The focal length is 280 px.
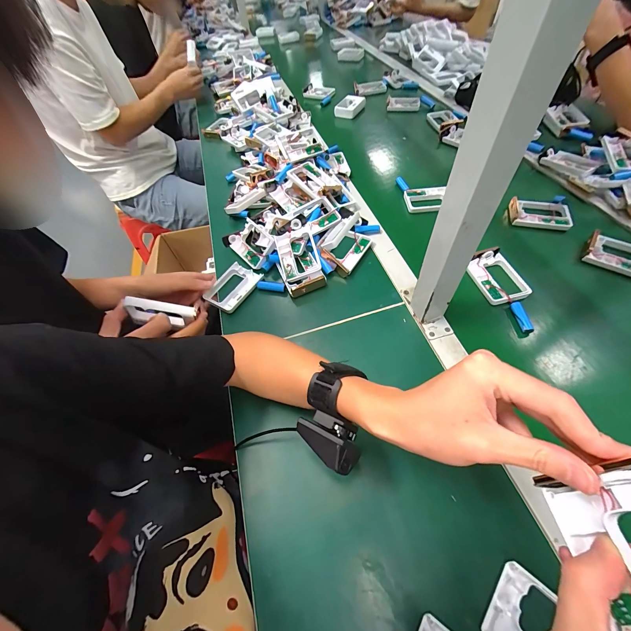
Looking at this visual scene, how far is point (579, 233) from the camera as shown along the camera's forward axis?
529mm

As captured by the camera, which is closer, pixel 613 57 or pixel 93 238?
pixel 613 57

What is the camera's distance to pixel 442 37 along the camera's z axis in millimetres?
1068

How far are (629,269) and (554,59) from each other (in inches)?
18.08

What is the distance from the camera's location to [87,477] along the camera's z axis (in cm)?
19.4

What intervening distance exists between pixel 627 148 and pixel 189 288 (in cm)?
91.9

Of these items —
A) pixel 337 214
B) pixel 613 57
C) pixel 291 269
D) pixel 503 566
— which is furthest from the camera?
pixel 613 57

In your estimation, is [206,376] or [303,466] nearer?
[206,376]

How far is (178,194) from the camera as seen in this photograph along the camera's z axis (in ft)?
3.583

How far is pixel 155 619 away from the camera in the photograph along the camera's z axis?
0.226 meters

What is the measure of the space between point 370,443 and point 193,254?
1.148 metres

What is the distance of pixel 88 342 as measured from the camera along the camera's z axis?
0.777ft

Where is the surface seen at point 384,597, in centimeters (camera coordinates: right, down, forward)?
(6.7, 27.3, 27.6)

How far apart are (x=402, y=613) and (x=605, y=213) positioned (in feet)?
2.453

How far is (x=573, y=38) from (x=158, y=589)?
0.502 metres

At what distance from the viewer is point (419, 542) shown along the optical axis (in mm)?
302

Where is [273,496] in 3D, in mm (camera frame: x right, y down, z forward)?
(-50, 215, 338)

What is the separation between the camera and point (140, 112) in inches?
39.81

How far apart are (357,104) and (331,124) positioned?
0.100 metres

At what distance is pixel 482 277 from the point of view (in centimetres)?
47.0

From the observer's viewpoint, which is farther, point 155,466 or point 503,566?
point 503,566

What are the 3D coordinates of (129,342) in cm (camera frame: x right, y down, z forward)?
(-17.6, 2.5, 26.9)

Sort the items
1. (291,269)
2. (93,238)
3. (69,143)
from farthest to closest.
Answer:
(93,238) > (69,143) > (291,269)
